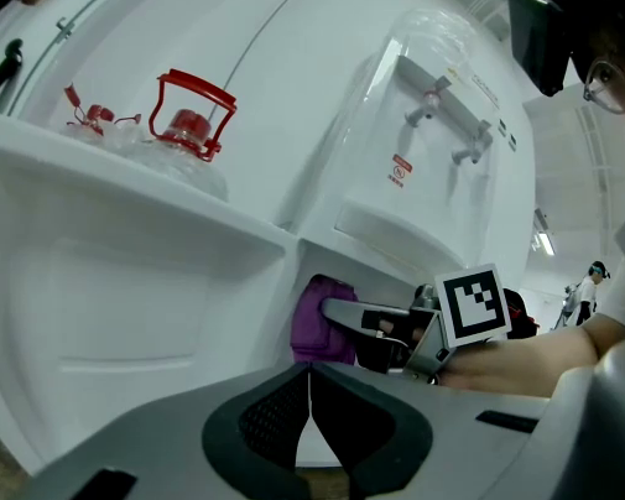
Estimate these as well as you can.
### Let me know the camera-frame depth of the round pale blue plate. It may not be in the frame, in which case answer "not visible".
not visible

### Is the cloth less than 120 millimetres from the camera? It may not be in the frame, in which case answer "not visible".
no

